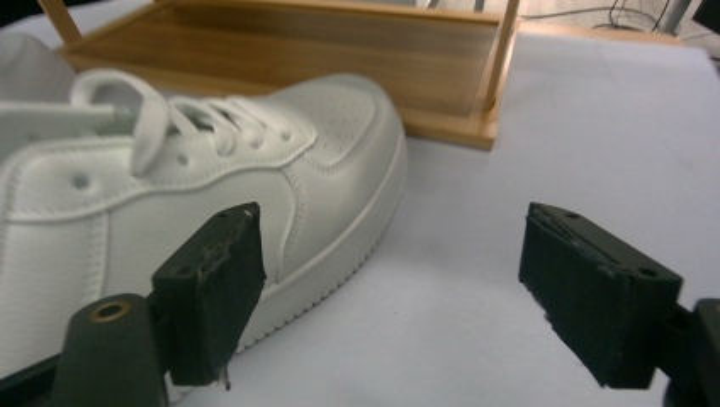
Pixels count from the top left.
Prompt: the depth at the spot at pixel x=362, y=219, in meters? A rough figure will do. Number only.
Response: 0.18

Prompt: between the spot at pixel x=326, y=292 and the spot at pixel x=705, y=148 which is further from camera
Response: spot at pixel x=705, y=148

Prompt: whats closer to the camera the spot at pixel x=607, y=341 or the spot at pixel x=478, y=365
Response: spot at pixel x=607, y=341

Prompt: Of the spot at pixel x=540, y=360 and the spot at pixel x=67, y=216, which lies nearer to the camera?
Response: spot at pixel x=67, y=216

